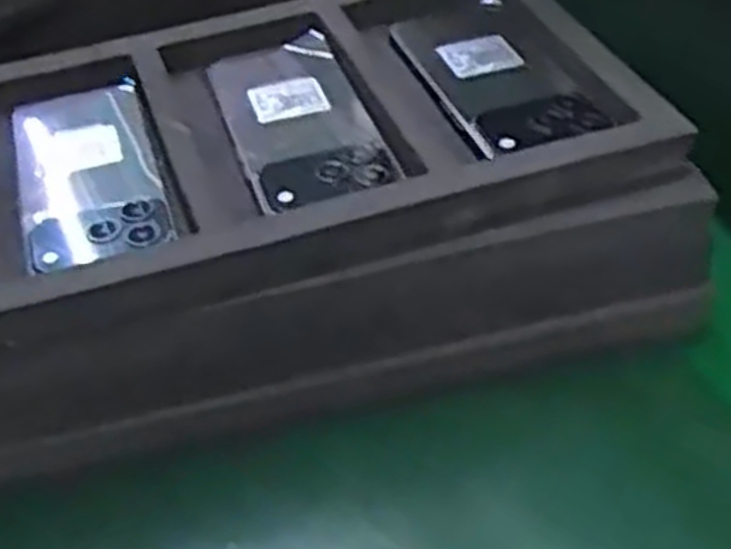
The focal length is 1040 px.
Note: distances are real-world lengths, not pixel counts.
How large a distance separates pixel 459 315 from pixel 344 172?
0.092 metres

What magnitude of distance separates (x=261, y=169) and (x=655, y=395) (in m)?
0.225

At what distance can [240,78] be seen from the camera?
617 millimetres

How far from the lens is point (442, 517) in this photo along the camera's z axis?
505mm

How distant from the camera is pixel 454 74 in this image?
23.86 inches

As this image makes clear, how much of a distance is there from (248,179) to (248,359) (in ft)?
0.303

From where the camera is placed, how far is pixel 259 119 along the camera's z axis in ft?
1.886

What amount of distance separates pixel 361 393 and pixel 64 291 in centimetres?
15.8

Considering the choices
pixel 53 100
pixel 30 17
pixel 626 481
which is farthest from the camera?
pixel 30 17

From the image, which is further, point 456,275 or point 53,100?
point 53,100

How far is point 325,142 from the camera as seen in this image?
0.550m

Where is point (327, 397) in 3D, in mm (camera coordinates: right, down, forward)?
(-19, 62, 523)

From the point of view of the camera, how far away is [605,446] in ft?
1.673

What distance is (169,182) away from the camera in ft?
1.734

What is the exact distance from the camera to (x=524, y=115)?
561mm

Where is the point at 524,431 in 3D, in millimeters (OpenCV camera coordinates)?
(77, 76, 516)

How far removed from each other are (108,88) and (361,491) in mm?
285

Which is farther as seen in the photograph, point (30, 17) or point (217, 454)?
point (30, 17)

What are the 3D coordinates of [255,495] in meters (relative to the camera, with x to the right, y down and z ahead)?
(-0.054, 0.109, 0.513)

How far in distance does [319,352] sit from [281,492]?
72 millimetres

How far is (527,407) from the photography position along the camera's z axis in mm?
521

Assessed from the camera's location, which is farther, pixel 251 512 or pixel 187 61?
pixel 187 61

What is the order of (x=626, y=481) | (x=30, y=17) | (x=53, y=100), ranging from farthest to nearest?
(x=30, y=17) → (x=53, y=100) → (x=626, y=481)
